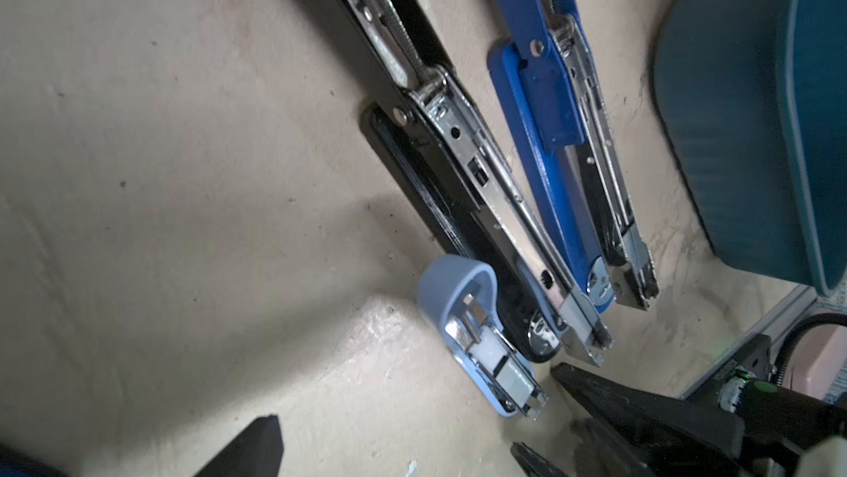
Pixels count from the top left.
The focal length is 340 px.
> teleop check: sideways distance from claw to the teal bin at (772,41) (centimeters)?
right by 16.1
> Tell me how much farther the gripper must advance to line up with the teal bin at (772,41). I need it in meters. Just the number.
0.114
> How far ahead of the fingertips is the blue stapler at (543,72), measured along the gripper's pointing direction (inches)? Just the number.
3.7
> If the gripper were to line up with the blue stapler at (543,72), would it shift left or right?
right
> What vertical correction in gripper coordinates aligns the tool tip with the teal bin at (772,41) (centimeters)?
up by 9.4
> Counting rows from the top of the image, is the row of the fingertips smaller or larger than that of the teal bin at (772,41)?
larger
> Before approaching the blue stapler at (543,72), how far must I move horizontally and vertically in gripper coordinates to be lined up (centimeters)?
right by 5.1 / up by 8.3
